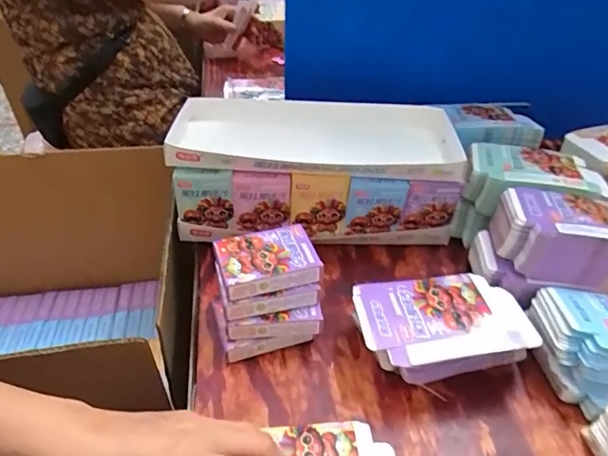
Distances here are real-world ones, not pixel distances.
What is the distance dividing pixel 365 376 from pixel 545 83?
0.433m

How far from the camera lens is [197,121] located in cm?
61.2

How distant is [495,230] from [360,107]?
0.761ft

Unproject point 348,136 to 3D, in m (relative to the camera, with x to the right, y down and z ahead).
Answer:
(0.059, -0.123, 0.619)

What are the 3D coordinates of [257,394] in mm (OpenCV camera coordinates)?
(-42, 152, 424)

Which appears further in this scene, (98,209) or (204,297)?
(98,209)

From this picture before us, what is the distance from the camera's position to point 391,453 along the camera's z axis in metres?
0.388

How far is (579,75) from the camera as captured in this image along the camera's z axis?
0.582 meters

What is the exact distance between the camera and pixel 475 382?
1.447 feet

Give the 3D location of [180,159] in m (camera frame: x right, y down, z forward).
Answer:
(-0.135, -0.075, 0.508)

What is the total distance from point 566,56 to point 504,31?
130mm

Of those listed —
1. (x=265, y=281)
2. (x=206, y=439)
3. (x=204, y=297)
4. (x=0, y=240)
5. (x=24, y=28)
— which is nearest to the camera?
(x=206, y=439)

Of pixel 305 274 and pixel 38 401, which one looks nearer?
pixel 38 401

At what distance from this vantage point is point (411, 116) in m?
0.592

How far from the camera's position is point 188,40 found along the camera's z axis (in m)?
1.079

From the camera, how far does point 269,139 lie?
63.7cm

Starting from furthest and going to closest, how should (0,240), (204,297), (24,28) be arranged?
(0,240) → (24,28) → (204,297)

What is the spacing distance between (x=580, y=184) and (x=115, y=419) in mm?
509

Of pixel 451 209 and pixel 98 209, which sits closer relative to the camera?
pixel 451 209

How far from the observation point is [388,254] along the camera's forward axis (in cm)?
58.6

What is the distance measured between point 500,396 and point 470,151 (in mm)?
288

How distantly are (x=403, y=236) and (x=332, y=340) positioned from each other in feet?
0.563

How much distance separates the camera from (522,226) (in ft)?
1.528
